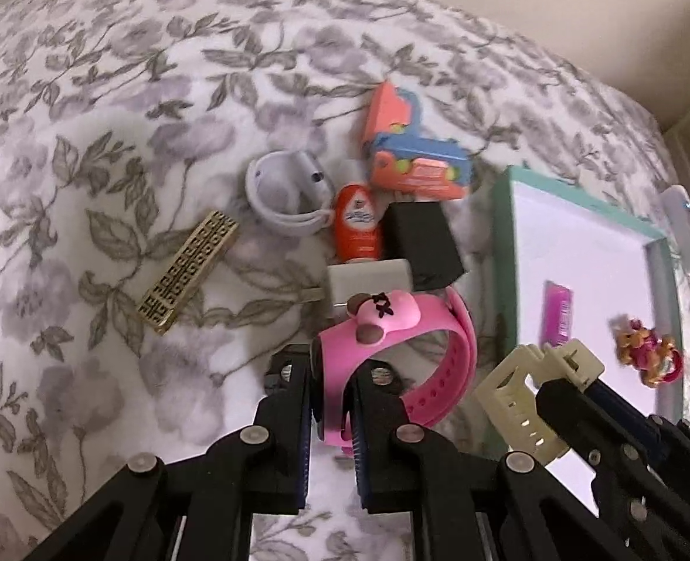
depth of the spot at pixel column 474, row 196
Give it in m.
That's 0.264 meters.

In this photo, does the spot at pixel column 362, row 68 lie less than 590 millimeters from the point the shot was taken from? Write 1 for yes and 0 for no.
1

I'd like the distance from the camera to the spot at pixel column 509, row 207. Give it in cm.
23.3 centimeters from the camera.

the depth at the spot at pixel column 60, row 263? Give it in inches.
Roughly 7.5 inches from the viewpoint.

